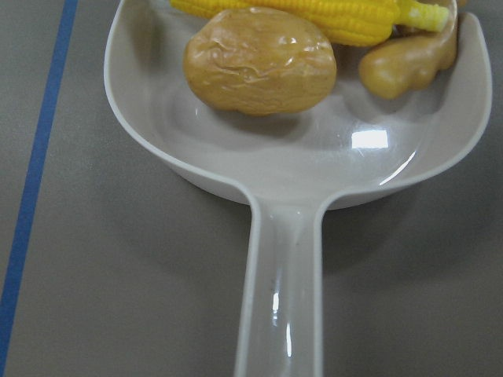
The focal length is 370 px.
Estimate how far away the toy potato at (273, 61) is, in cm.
20.9
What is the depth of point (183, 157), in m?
0.235
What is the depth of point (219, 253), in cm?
22.0
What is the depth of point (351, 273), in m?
0.216
